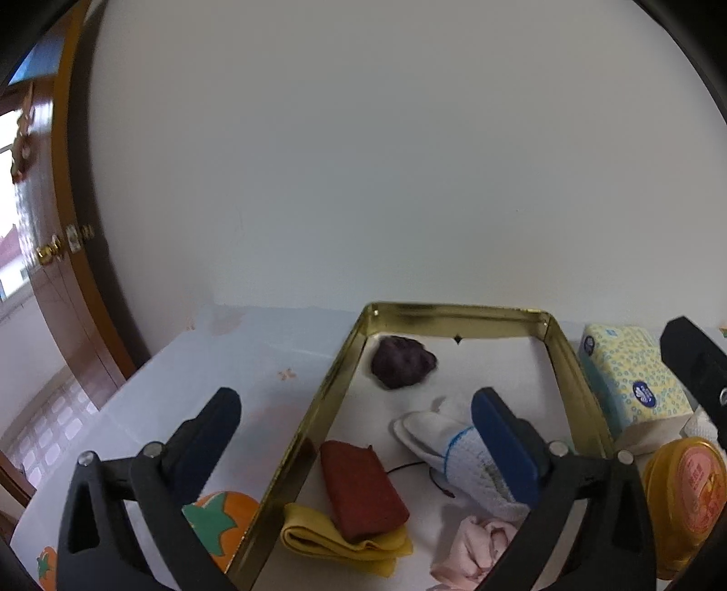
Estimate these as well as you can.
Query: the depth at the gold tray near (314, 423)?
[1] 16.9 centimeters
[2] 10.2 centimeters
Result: 1
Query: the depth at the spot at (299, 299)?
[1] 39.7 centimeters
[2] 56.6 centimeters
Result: 1
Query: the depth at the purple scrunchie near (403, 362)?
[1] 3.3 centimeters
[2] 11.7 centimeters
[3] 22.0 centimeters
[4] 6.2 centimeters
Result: 3
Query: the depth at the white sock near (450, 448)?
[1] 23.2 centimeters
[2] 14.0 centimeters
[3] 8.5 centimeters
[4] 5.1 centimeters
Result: 2
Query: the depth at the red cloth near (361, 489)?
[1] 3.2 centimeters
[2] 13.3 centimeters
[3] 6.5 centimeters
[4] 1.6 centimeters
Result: 2
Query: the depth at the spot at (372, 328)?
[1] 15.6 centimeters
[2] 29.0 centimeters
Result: 2
